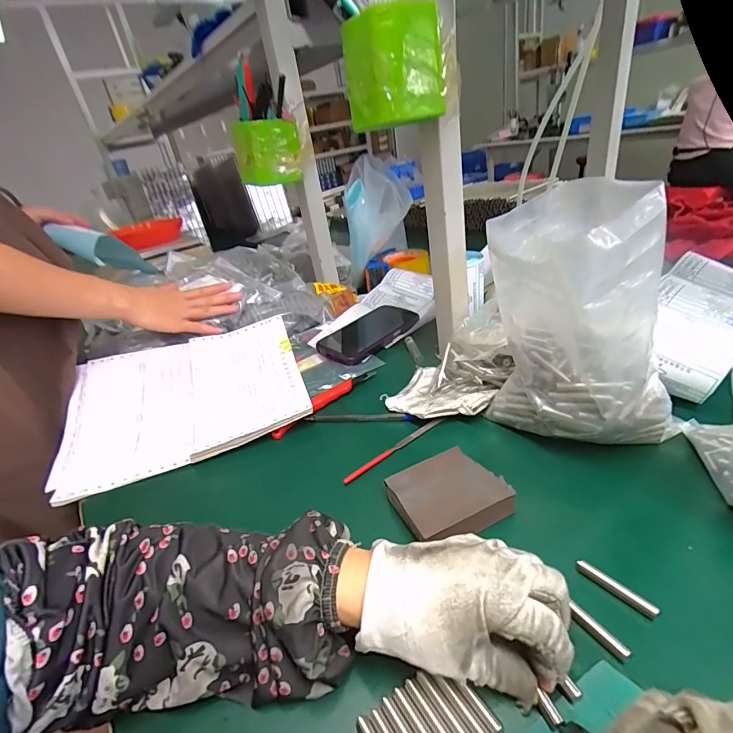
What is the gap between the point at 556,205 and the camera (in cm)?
36.0

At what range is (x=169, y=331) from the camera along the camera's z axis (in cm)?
62.2

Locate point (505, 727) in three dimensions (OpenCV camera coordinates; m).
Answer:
(0.074, 0.191, 0.220)

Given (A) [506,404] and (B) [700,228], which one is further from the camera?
(B) [700,228]

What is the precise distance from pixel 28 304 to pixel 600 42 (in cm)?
82.6

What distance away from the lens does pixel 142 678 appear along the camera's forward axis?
239 millimetres

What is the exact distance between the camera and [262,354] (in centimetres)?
60.8

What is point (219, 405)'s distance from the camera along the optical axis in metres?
0.524

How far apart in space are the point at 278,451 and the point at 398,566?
0.819 feet

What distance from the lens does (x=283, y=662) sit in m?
0.236

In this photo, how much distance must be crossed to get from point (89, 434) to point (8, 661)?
35.9 centimetres

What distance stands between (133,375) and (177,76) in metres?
1.001

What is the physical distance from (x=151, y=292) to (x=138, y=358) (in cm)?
10.3

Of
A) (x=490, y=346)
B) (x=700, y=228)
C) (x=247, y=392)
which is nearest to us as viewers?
(x=490, y=346)

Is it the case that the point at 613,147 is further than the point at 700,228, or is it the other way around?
the point at 700,228

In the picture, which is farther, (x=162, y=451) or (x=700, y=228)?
(x=700, y=228)

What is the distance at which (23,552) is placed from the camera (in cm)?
23.2

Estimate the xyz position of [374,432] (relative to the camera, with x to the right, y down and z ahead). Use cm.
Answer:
(0.9, 7.4, 46.4)

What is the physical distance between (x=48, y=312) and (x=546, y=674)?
606 mm

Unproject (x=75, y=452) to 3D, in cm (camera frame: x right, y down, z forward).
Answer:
(-34.4, 10.2, 49.1)

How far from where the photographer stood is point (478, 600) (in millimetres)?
214

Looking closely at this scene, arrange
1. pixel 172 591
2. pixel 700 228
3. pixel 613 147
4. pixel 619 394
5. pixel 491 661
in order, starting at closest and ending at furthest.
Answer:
1. pixel 491 661
2. pixel 172 591
3. pixel 619 394
4. pixel 613 147
5. pixel 700 228

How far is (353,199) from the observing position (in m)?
0.727
